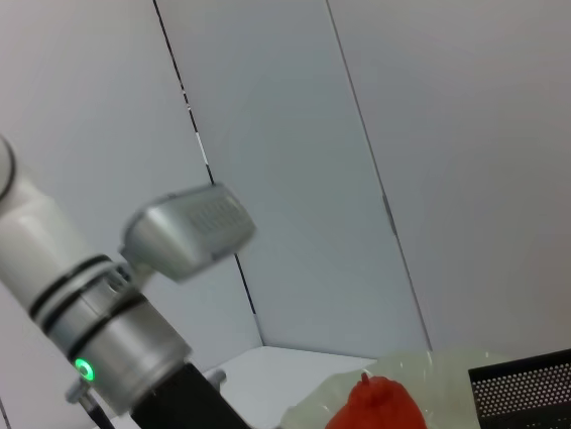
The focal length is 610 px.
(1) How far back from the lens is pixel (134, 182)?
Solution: about 37.9 in
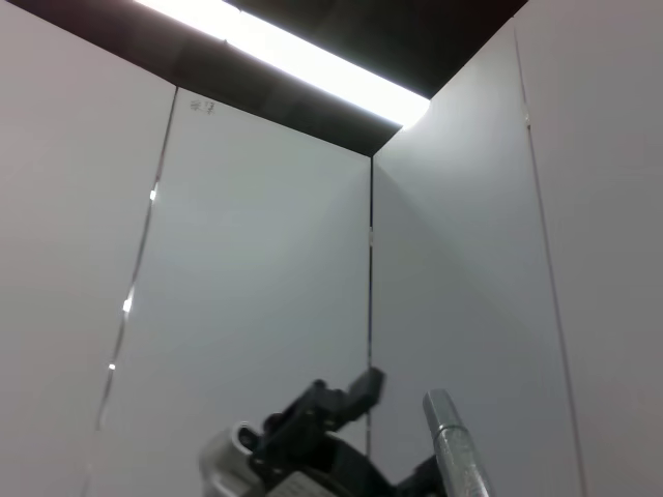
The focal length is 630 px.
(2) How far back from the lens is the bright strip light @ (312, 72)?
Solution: about 112.7 in
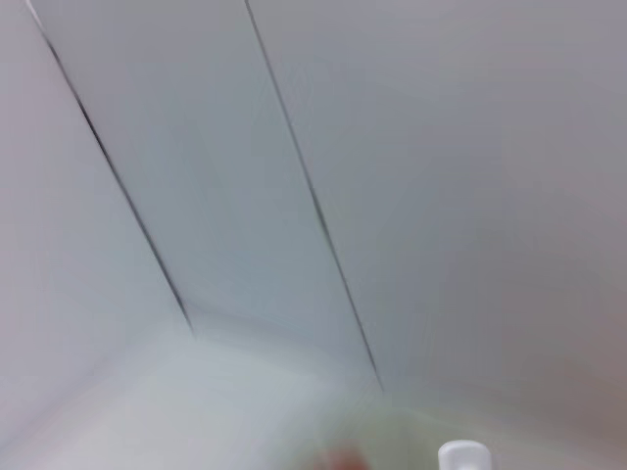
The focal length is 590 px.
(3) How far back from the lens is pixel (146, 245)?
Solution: about 35.6 in
